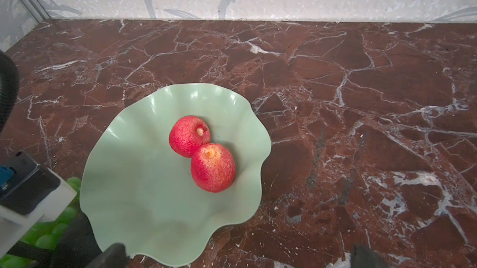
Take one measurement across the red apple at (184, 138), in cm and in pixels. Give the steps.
Real span ≈ 5.5 cm
Edges: (172, 148), (205, 123)
Span in the image = √((205 - 172)² + (148 - 123)²) = 41 px
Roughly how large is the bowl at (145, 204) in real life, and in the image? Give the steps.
Real span ≈ 21.8 cm
Edges: (154, 259), (196, 83)
Span in the image = √((196 - 154)² + (259 - 83)²) = 181 px
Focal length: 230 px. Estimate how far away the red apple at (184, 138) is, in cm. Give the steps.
Depth = focal length × real span / span in the image = 230 × 5.5 / 41 = 30.9 cm
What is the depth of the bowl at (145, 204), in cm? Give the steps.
Depth = focal length × real span / span in the image = 230 × 21.8 / 181 = 27.7 cm
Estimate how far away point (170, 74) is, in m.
0.465
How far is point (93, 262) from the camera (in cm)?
7.9
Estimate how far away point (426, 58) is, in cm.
39.9
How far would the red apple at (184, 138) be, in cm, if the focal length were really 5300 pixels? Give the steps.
Depth = focal length × real span / span in the image = 5300 × 5.5 / 41 = 711.0 cm
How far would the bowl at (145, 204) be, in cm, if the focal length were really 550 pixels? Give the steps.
Depth = focal length × real span / span in the image = 550 × 21.8 / 181 = 66.2 cm
